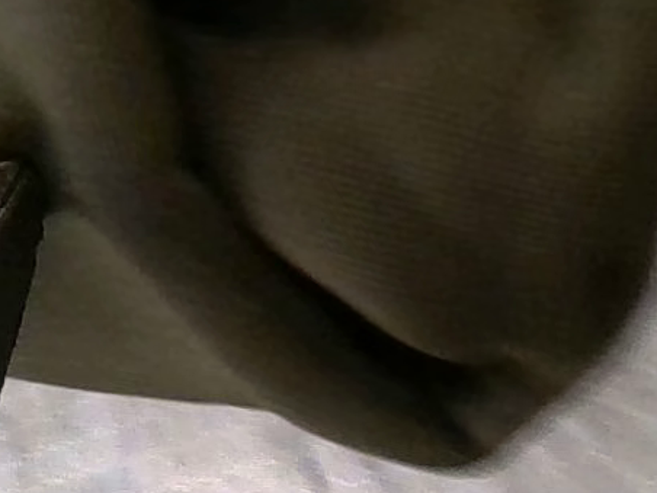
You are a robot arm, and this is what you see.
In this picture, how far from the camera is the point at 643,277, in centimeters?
The point at 643,277 sits 12.7cm from the camera.
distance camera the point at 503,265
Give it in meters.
The depth of the point at 503,265 is 0.115m.
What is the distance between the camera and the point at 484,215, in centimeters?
Seen from the camera, the point at 484,215 lies at a depth of 11.3cm.
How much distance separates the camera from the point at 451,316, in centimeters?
The range from the camera to the point at 451,316 is 11.9cm.
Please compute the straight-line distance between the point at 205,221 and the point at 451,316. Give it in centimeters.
Measured in 3D, the distance from the point at 205,221 to the point at 451,316 is 3.3cm.
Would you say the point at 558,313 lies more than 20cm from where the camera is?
no
